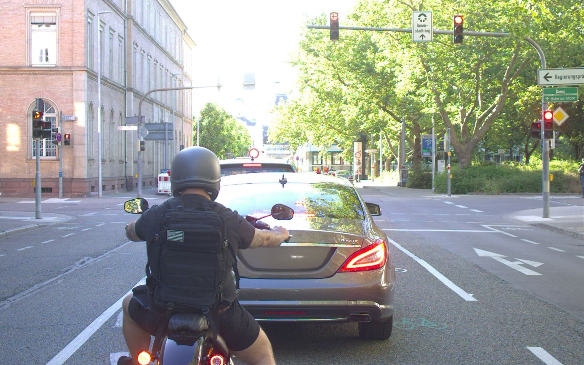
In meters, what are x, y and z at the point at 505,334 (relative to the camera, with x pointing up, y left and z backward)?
(-1.41, -1.97, -9.49)

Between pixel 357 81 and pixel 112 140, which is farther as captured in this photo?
pixel 357 81

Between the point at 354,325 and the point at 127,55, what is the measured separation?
51.5 m

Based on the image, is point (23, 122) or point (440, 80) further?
point (440, 80)

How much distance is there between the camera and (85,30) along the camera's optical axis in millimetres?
48258

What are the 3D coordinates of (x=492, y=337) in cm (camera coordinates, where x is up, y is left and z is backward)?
(-142, -182, -936)

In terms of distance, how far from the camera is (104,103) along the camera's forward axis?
168ft

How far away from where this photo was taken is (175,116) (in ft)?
255

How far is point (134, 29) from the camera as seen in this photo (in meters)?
60.5

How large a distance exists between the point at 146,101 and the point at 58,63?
9.40 meters

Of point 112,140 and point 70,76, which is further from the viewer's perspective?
point 112,140

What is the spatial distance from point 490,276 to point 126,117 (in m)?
44.8

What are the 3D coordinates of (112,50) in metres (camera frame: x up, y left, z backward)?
(6.56, 9.18, -53.86)

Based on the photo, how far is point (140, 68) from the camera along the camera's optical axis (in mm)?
60742

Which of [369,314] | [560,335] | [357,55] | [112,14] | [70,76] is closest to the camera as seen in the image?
[369,314]

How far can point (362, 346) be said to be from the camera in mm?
8437

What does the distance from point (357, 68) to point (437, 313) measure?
2390 inches

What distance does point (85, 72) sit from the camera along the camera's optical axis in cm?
4826

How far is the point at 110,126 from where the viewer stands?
160 feet

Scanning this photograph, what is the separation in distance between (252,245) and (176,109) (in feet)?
243

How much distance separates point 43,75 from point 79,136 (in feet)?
10.9

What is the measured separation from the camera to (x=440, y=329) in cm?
974

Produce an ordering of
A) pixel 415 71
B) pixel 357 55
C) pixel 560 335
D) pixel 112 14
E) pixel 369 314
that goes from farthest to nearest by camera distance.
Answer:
pixel 357 55 → pixel 415 71 → pixel 112 14 → pixel 560 335 → pixel 369 314
